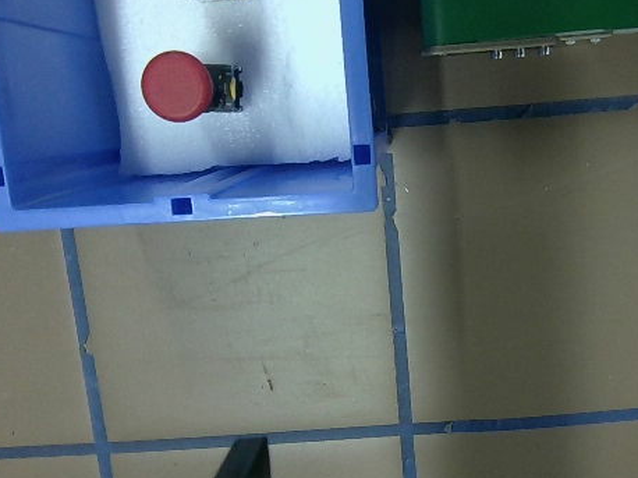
Would a 2 centimetres slot accommodate the red cap seen at x=177, y=84 widthwise?
1) No
2) Yes
1
Let me know the depth of the red cap seen at x=177, y=84.
1) 35 centimetres
2) 17 centimetres
3) 8 centimetres
4) 4 centimetres
1
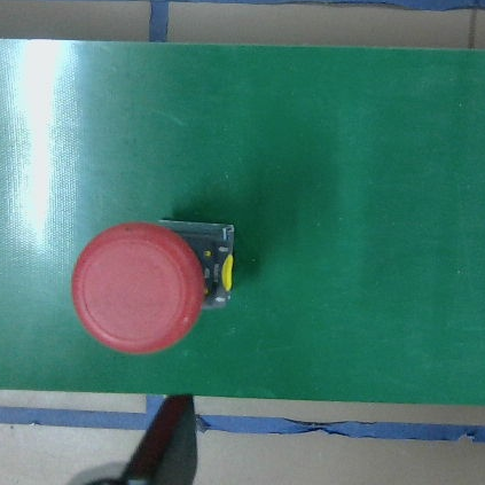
Let me know the depth of the red cap seen at x=137, y=278.
1) 16 centimetres
2) 42 centimetres
3) 26 centimetres
1
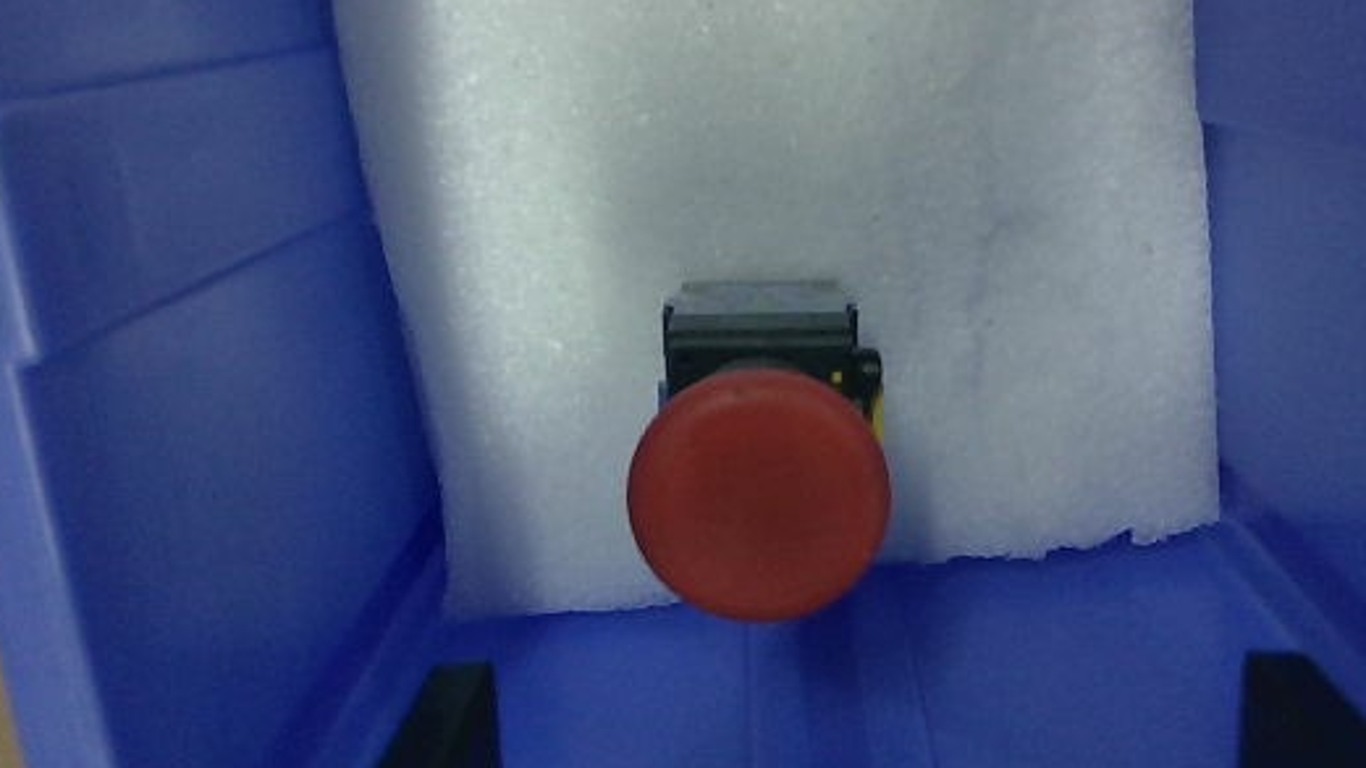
Let me know the depth of the red cap seen at x=761, y=494.
1) 37 centimetres
2) 17 centimetres
3) 77 centimetres
4) 8 centimetres
2
